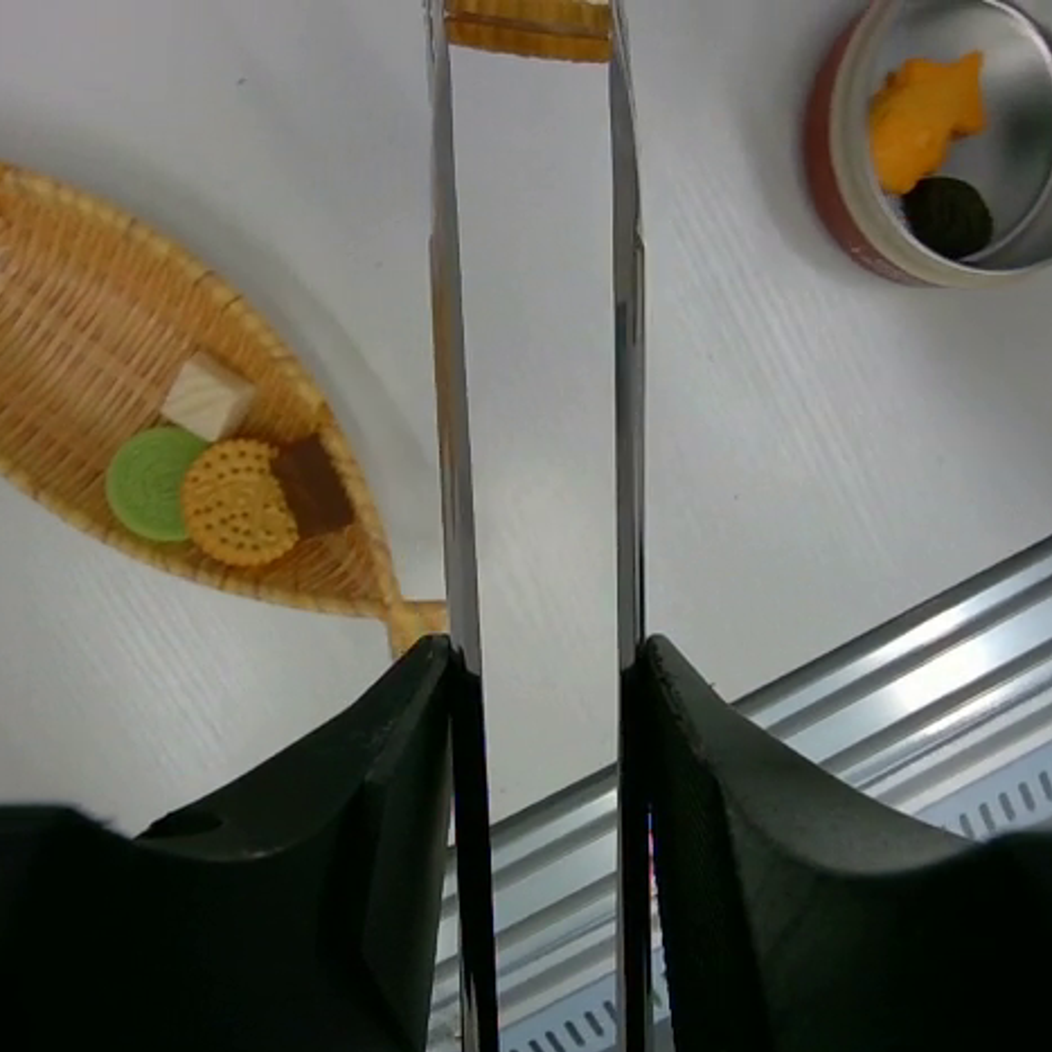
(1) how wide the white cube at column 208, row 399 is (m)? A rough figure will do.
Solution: Around 0.03 metres, I'd say.
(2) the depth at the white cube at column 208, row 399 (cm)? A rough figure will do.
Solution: Around 33 centimetres.
